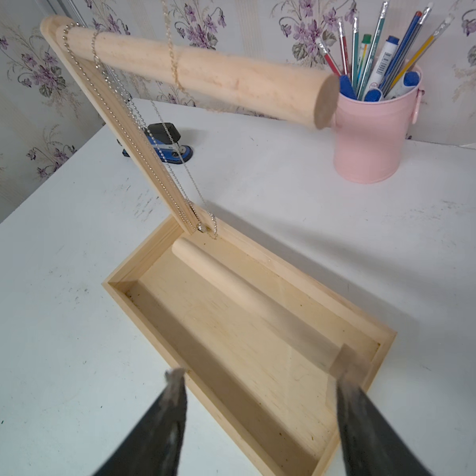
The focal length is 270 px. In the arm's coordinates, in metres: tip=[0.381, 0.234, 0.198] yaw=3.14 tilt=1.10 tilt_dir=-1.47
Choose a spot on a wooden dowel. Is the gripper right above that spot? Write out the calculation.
Wooden dowel: at (292, 93)
Going straight down, the gripper lands at: (299, 422)
Offset right in the picture ≈ 0.024 m, ignoring height (the point only appears left of the landing spot because of the viewpoint)
Offset up in the picture ≈ 0.078 m
Picture right, in the arm's axes = (cos(yaw), sin(yaw)) = (cos(3.14), sin(3.14)) = (-1.000, 0.002)
Picture up, in the arm's axes = (-sin(yaw), cos(yaw)) = (-0.002, -1.000)
Move = offset right · picture right + offset up · picture up = 0.024 · (-1.000, 0.002) + 0.078 · (-0.002, -1.000) = (-0.024, -0.078) m
New position = tip + move = (0.381, 0.234) + (-0.024, -0.078) = (0.357, 0.156) m
Distance to move = √((-0.024)² + (-0.078)²) = 0.082 m
Lined up (within 0.02 m)? 0.082 ≥ 0.02, so no
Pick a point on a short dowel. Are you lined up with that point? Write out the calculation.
Short dowel: at (289, 328)
Going straight down, the gripper lands at: (299, 422)
Offset right in the picture ≈ 0.010 m, ignoring height (the point only appears left of the landing spot because of the viewpoint)
Offset up in the picture ≈ 0.033 m
Picture right, in the arm's axes = (cos(yaw), sin(yaw)) = (cos(3.14), sin(3.14)) = (-1.000, 0.002)
Picture up, in the arm's axes = (-sin(yaw), cos(yaw)) = (-0.002, -1.000)
Move = offset right · picture right + offset up · picture up = 0.010 · (-1.000, 0.002) + 0.033 · (-0.002, -1.000) = (-0.010, -0.033) m
New position = tip + move = (0.381, 0.234) + (-0.010, -0.033) = (0.371, 0.201) m
Distance to move = √((-0.010)² + (-0.033)²) = 0.034 m
Lined up (within 0.02 m)? 0.034 ≥ 0.02, so no
